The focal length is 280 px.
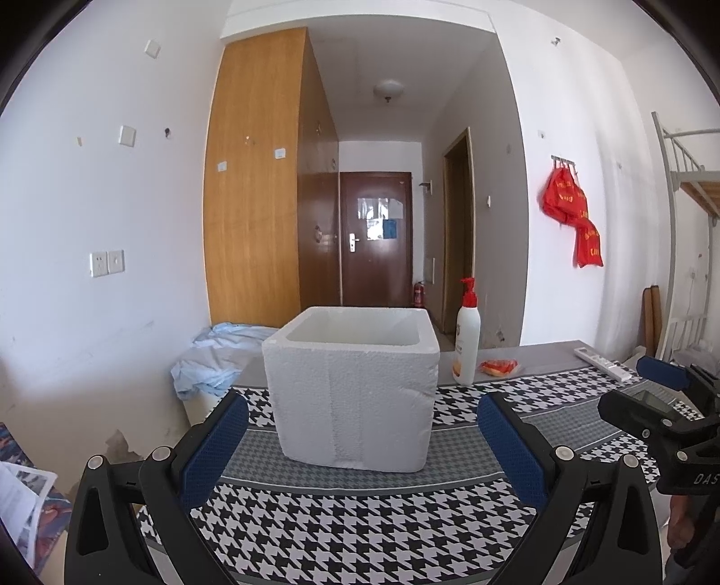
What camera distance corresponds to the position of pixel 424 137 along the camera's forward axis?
327.6 centimetres

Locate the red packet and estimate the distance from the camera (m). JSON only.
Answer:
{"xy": [498, 367], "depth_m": 0.508}

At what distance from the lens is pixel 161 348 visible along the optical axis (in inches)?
40.70

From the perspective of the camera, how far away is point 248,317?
1524mm

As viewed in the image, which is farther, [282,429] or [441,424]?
[441,424]

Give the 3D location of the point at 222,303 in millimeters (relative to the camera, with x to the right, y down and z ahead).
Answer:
(-826, -61, 1500)

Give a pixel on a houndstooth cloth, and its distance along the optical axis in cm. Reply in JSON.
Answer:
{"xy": [369, 522], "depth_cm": 22.1}

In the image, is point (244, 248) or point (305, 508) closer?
point (305, 508)

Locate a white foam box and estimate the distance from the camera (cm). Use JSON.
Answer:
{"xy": [356, 387], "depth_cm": 26.4}

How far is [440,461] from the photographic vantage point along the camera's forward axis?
0.997ft

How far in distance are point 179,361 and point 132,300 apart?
40.0 centimetres

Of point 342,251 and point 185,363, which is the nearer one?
point 185,363

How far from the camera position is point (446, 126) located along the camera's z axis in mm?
2356

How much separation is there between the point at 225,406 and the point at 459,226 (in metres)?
2.995

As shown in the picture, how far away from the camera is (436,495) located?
9.86 inches

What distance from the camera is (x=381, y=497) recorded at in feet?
0.836

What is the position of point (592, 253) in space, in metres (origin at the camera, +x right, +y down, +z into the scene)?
(1.381, -0.361, 1.206)

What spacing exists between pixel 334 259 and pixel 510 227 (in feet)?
6.749

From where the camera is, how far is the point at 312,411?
0.279 metres

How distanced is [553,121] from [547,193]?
57.3 centimetres
